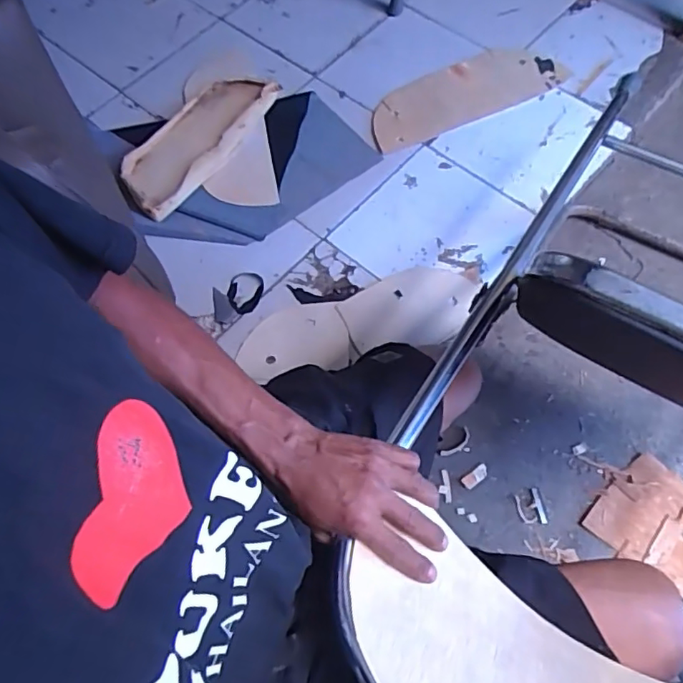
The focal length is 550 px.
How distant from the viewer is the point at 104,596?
258mm

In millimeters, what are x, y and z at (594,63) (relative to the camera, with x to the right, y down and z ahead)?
(527, -579, 1152)

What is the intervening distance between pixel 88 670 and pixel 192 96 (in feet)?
3.66

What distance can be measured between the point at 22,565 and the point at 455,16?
1357 millimetres

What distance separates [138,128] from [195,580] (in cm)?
101.0

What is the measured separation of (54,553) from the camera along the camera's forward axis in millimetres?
230

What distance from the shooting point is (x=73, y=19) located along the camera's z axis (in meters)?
1.26

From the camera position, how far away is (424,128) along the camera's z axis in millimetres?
1095

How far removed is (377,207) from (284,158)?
218mm

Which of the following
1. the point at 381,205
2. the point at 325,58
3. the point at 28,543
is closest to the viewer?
the point at 28,543

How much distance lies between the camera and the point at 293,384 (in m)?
0.66

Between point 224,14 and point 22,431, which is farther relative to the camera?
point 224,14

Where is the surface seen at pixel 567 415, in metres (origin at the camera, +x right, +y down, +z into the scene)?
(0.355, 0.116, 0.871)

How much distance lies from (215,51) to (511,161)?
67.6 centimetres

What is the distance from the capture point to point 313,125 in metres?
1.12

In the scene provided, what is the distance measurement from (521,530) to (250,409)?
1.711ft

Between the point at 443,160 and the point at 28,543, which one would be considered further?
the point at 443,160

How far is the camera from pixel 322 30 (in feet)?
3.98

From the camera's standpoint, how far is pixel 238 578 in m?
0.40

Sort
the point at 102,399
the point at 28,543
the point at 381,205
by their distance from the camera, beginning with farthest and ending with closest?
the point at 381,205 > the point at 102,399 > the point at 28,543

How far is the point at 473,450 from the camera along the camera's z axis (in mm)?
856

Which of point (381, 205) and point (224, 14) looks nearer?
point (381, 205)

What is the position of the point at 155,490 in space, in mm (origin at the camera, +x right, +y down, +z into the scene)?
(-99, 80, 296)
